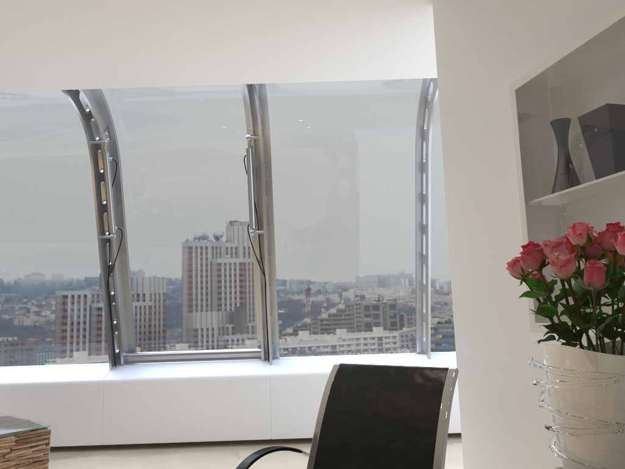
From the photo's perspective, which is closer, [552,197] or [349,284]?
[552,197]

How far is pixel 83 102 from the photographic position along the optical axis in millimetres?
4866

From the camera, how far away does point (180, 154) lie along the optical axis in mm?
5226

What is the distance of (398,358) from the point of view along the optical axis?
17.3ft

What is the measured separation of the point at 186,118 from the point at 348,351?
280 cm

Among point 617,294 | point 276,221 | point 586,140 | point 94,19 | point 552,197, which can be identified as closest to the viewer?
point 617,294

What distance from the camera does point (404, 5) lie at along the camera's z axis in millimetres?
3054

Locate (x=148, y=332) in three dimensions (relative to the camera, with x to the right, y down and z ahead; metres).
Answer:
(-1.67, 0.99, 5.49)

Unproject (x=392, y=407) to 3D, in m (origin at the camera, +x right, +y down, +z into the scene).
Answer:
(0.34, 0.74, 2.31)

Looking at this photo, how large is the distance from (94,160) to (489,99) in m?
3.72

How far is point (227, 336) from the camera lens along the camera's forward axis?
551cm

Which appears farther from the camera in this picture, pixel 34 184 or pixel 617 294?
pixel 34 184

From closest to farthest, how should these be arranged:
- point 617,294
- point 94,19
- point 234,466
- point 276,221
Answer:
1. point 617,294
2. point 94,19
3. point 234,466
4. point 276,221

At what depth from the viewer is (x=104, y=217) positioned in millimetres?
5274

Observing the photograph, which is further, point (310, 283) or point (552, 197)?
point (310, 283)

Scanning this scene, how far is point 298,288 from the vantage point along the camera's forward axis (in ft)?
17.8

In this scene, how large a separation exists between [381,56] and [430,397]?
7.76ft

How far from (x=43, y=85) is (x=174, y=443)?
335 cm

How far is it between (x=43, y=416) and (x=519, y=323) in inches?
176

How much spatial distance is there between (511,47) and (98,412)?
4.57m

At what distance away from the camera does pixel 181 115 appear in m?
5.04

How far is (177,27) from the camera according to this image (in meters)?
3.22

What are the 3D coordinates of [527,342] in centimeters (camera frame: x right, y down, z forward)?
(88, 44, 222)
